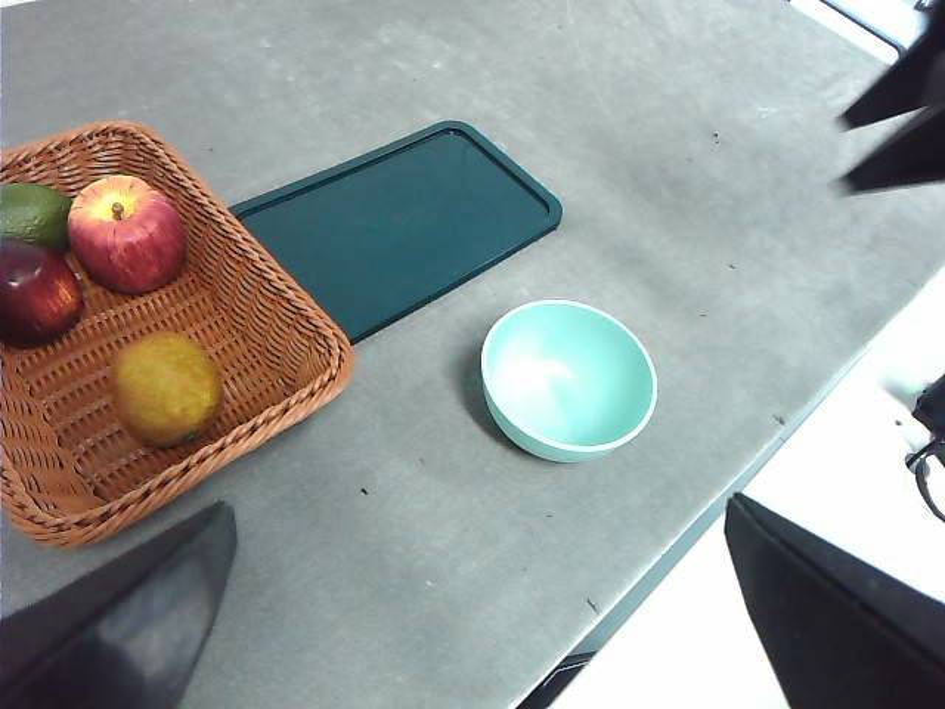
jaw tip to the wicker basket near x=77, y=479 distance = 36.1 centimeters
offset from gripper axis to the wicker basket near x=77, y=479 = left: 23.7 centimeters, then down: 13.4 centimeters
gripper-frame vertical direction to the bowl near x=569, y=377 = down
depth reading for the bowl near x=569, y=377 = 51.3 centimeters
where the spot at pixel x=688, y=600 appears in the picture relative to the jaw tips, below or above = below
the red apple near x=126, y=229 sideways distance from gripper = left: 22.7 centimeters
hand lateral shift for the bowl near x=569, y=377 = right: 6.4 centimeters
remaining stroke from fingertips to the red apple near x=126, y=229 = 32.3 centimeters
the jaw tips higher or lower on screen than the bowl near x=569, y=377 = lower
